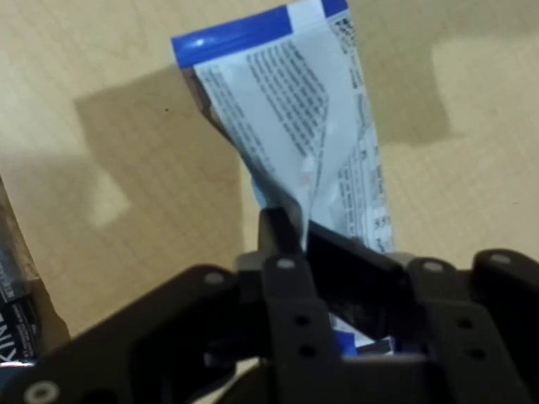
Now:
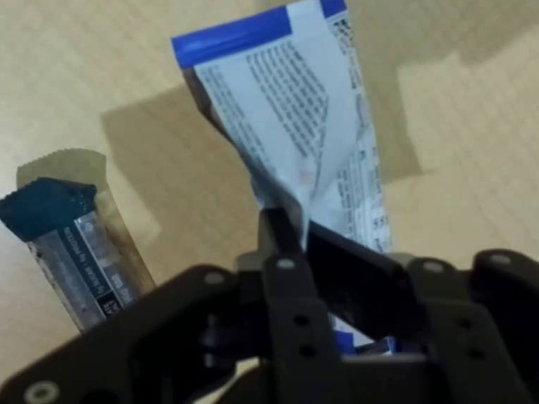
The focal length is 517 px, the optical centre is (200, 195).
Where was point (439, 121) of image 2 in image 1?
hidden
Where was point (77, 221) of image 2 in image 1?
out of view
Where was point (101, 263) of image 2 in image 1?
out of view
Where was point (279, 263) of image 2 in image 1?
on the gripper
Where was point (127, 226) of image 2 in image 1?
[8, 193]
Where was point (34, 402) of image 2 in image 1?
on the gripper
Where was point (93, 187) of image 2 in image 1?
out of view
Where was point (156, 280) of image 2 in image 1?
[30, 247]
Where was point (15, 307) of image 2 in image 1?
out of view
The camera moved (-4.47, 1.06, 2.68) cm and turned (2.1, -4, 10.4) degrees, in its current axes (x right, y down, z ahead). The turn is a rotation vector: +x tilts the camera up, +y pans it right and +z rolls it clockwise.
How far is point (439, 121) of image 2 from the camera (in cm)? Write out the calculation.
Match in image 1: hidden, so can't triangulate
Depth by eye ≈ 25.5 cm
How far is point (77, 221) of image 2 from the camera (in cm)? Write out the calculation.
Match in image 1: out of view, so can't triangulate
Depth by eye ≈ 23.4 cm
